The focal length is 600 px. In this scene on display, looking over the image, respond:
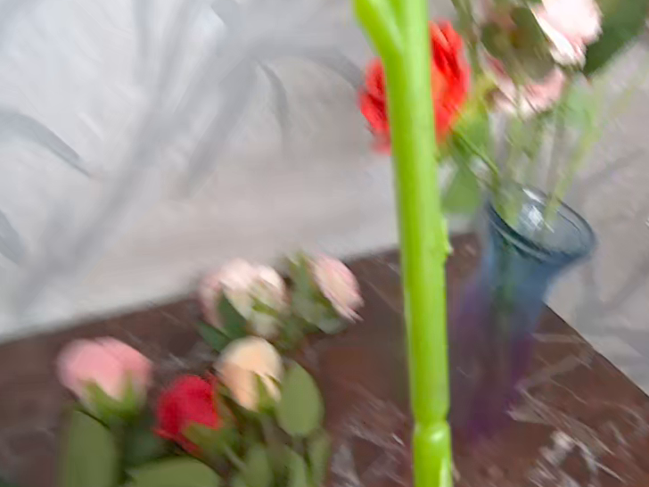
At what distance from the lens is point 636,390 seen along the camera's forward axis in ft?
2.216

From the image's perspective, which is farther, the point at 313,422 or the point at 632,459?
the point at 632,459

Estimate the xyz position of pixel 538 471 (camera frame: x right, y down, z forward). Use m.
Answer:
(0.212, 0.210, 0.552)

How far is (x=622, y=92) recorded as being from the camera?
717mm

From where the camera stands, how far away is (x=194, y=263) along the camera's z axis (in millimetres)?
680

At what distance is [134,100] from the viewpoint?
0.554 metres

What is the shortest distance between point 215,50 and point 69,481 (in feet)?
1.125

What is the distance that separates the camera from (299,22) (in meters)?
0.594

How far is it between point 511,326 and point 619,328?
0.347 metres

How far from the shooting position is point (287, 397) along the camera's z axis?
1.668 ft

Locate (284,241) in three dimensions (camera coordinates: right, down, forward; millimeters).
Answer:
(-39, -1, 737)

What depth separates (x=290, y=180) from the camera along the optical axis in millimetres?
693

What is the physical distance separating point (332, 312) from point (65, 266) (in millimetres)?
247

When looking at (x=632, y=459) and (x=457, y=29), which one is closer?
(x=457, y=29)

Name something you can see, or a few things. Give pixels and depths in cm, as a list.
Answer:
- loose flowers (183, 408): 48.9 cm

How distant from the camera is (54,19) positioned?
1.607 ft

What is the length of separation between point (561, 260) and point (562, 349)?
0.301m

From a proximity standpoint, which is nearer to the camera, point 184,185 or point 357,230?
point 184,185
